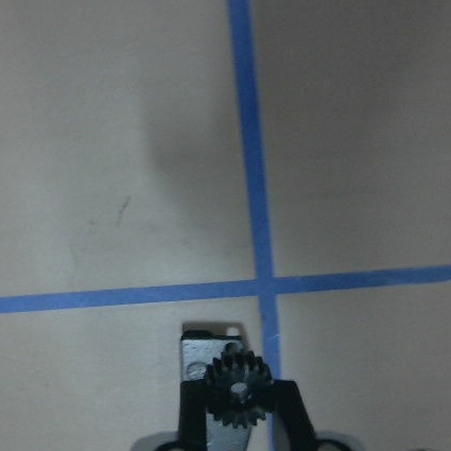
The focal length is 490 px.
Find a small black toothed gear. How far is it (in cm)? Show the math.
Location: (238, 380)
Endpoints: (237, 353), (240, 426)
Apparent size = sqrt((240 - 237)^2 + (426 - 353)^2) = 73 px
Actual size ≈ 2.3 cm
Depth = focal length * actual size / apparent size = 490 * 2.3 / 73 = 15.4 cm
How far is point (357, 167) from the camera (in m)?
0.25
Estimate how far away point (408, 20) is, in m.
0.22
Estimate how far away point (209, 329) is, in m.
0.28
